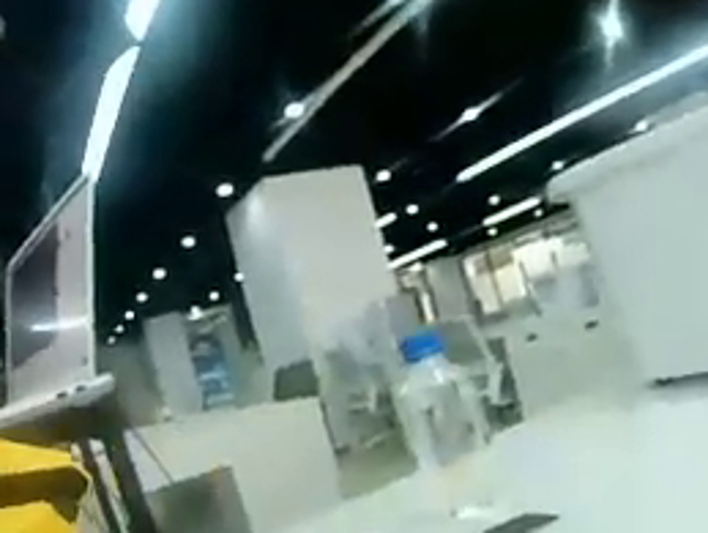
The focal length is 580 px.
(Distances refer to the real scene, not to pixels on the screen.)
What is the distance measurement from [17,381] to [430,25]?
143.86 inches

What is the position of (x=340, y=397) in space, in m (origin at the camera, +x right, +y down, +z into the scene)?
(-0.105, 1.006, 4.368)

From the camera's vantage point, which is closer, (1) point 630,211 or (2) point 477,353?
(1) point 630,211

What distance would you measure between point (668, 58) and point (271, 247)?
12.286 feet

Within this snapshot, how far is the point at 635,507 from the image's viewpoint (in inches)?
12.29

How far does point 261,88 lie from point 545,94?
2.433m

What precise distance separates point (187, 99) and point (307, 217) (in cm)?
161.9

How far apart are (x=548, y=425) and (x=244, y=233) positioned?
481.1 centimetres

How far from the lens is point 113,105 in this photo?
308.4cm

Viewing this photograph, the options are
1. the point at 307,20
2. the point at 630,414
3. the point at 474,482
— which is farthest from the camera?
the point at 307,20

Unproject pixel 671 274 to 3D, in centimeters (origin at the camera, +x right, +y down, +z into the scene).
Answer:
(34.5, 0.1, 56.6)

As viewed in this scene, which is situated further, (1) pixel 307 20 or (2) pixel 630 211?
(1) pixel 307 20

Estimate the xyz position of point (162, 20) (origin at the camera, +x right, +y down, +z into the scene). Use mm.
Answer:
(-1080, -1430, 2977)

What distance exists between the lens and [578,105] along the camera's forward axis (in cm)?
456.2

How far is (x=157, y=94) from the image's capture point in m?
3.646

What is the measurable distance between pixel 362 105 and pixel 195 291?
7.917ft

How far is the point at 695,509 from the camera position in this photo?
27.1cm

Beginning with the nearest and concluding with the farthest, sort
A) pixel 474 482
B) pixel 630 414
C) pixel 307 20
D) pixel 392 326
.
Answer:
1. pixel 474 482
2. pixel 630 414
3. pixel 307 20
4. pixel 392 326

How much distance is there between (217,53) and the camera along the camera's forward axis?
3436mm

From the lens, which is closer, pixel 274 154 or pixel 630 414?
pixel 630 414

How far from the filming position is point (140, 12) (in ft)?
7.610

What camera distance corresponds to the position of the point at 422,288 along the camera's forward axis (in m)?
5.111

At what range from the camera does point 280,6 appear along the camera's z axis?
3158mm
